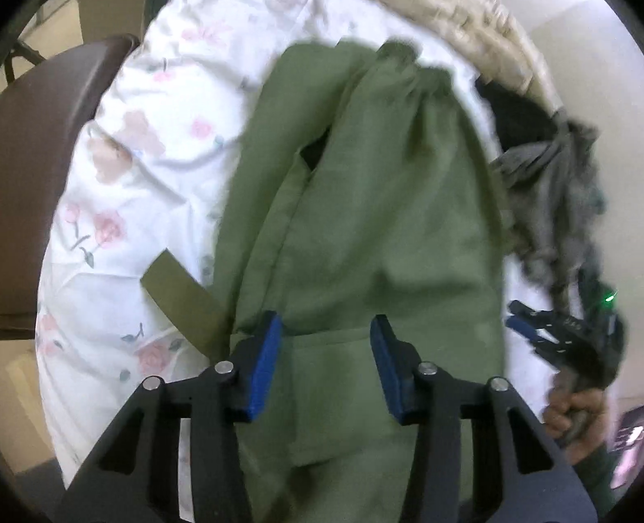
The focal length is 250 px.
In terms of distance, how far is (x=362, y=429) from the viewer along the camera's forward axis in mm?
134

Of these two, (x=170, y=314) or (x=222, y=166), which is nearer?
(x=170, y=314)

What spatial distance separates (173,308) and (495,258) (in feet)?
0.93

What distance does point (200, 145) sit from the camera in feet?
0.47

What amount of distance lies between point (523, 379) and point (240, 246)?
46.5 cm

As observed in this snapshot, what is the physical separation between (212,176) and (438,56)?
56.4 cm

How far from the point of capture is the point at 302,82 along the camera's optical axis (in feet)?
0.54

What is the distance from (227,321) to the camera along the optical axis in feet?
0.40

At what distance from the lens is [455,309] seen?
0.597 ft

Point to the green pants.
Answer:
[364,206]

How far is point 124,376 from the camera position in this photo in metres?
0.10

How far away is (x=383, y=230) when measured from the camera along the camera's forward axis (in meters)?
0.16

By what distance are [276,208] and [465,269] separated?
161mm

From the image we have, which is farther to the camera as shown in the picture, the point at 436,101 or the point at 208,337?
the point at 436,101

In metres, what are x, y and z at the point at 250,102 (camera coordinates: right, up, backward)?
(-0.057, 0.126, -0.166)

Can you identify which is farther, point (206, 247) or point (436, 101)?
point (436, 101)

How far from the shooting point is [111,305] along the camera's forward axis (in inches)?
4.03

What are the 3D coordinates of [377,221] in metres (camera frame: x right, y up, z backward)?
(0.037, 0.027, -0.162)
